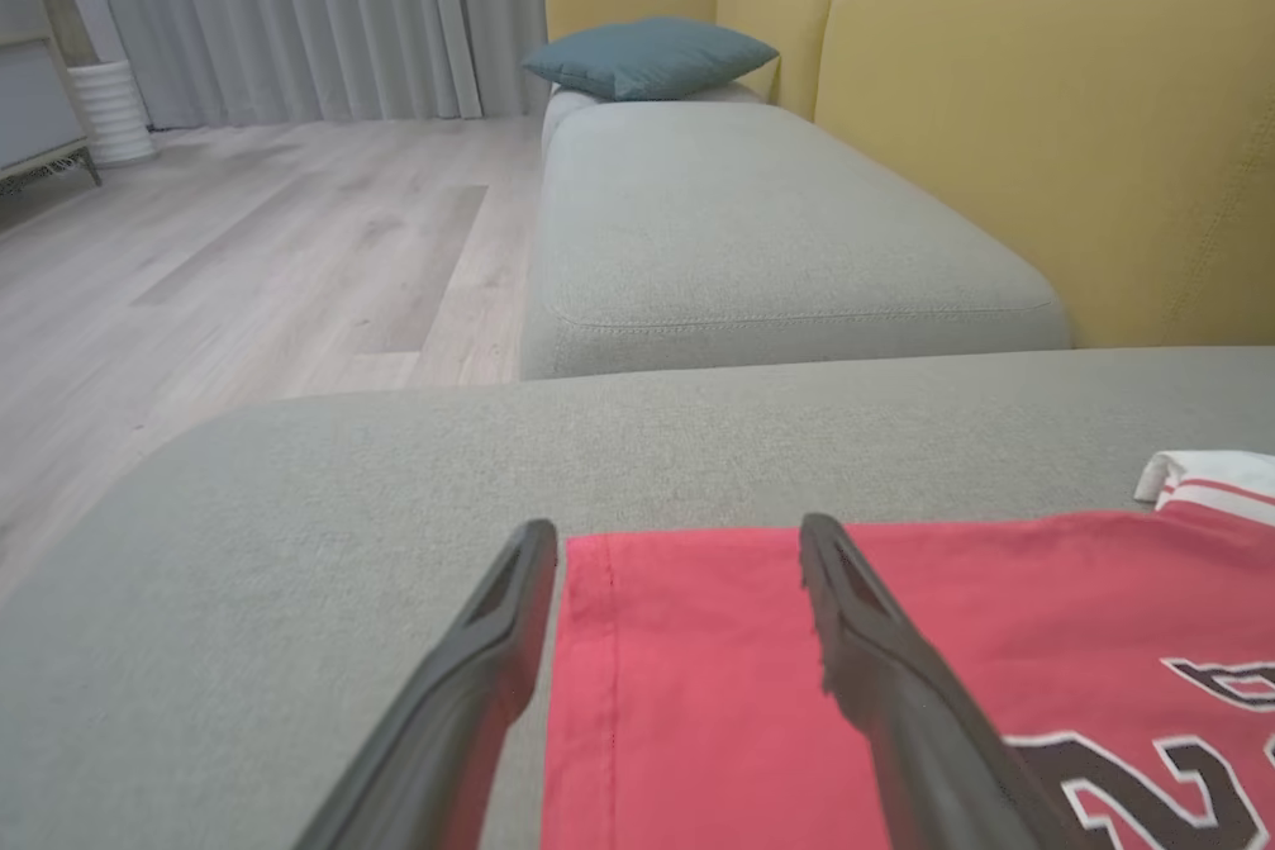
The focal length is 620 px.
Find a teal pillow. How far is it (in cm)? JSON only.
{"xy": [643, 56], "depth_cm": 142.0}
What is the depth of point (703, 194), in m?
0.764
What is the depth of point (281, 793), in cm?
19.9
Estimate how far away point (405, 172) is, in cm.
229.3
